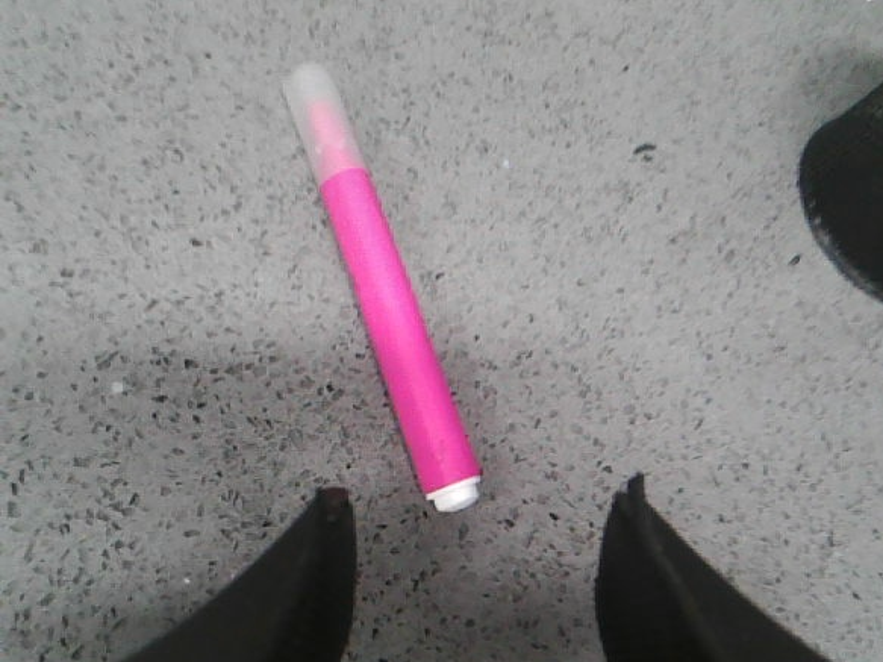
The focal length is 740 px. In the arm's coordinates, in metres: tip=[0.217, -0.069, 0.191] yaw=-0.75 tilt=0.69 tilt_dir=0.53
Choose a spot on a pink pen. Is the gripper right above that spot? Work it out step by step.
Pink pen: pixel (446, 464)
Going straight down, the gripper lands at: (393, 550)
Offset right in the picture ~ 0.010 m
Offset up in the picture ~ 0.022 m
Picture right, in the arm's axes = (cos(yaw), sin(yaw)) = (cos(-0.75), sin(-0.75)) = (0.732, -0.682)
Picture up, in the arm's axes = (-sin(yaw), cos(yaw)) = (0.682, 0.732)
Move = offset right * picture right + offset up * picture up = 0.010 * (0.732, -0.682) + 0.022 * (0.682, 0.732) = (0.022, 0.009) m
Target = tip + move = (0.217, -0.069) + (0.022, 0.009) = (0.239, -0.060) m
Distance to move = sqrt(0.022**2 + 0.009**2) = 0.024 m
Lined up (within 0.02 m)? 0.024 >= 0.02, so no
